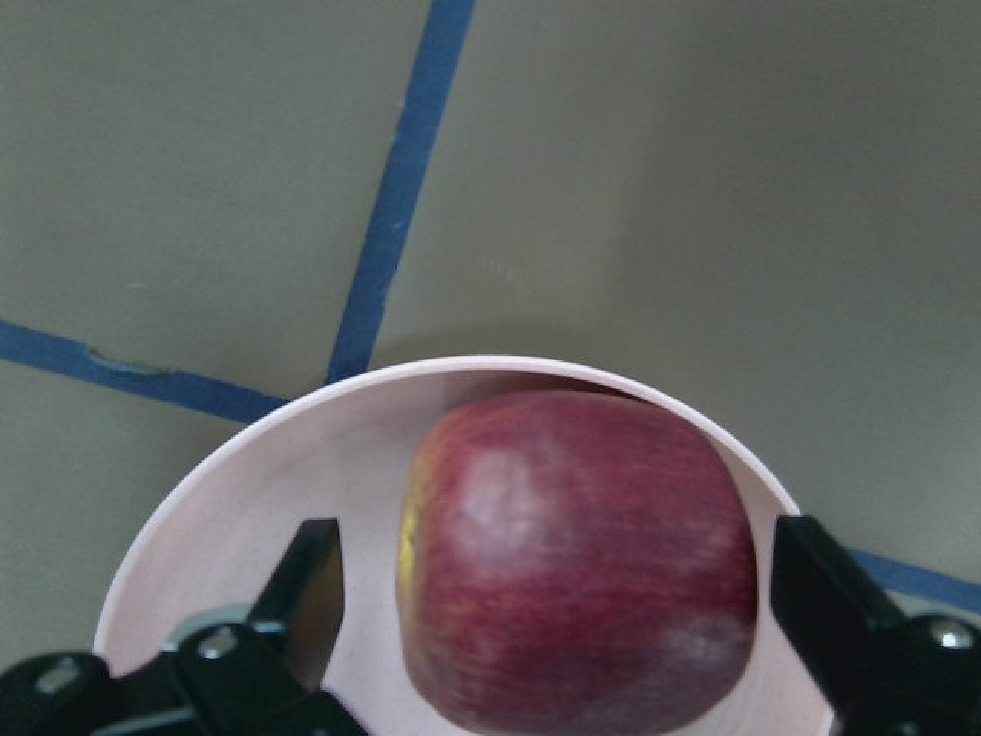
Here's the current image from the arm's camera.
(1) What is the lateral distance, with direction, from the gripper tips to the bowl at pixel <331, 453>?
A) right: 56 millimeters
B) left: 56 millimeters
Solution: B
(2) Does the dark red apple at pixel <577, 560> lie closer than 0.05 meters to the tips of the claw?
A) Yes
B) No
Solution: A
